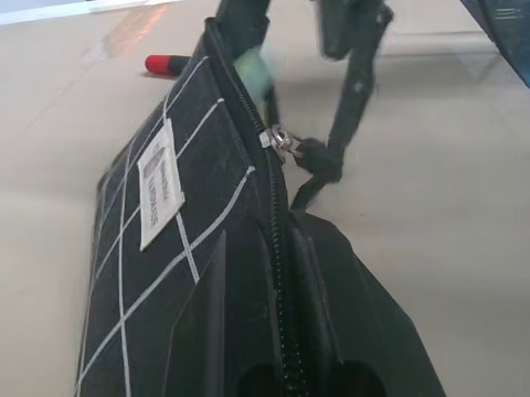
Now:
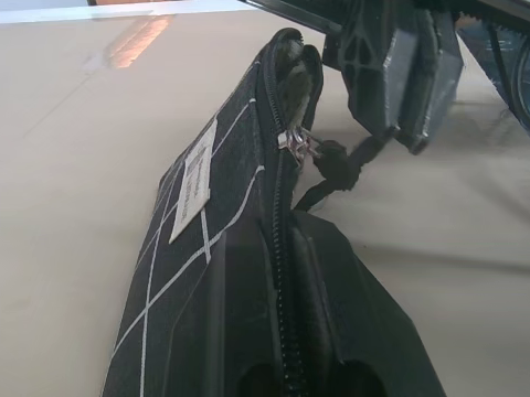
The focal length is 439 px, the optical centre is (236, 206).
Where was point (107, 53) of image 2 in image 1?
[105, 45]
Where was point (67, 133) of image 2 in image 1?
[67, 125]
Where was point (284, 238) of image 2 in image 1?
on the gripper
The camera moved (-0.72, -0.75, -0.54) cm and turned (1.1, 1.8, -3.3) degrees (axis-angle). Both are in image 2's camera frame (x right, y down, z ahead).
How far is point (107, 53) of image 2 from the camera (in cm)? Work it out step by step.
Match in image 1: (105, 45)
Lens distortion: small
Corrected for the turn = (105, 45) rotated by (-1.1, -1.8, 3.3) degrees = (100, 45)
Shift in y = 45 - 53 = -8 px, too small to triangulate
Depth by eye ~ 52.1 cm
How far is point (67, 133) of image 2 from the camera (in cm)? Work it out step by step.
Match in image 1: (67, 125)
Lens distortion: small
Corrected for the turn = (67, 125) rotated by (-1.1, -1.8, 3.3) degrees = (56, 123)
Shift in x = 56 - 67 = -11 px
Pixels from centre = 56 - 236 = -180 px
Depth = (focal length * move right - pixels from centre * move ahead) / shift = (439 * (-0.72) - (-180) * (-0.54)) / (-11) = (-316.08 - 97.2) / (-11) = -413.28 / (-11) = 37.6 cm
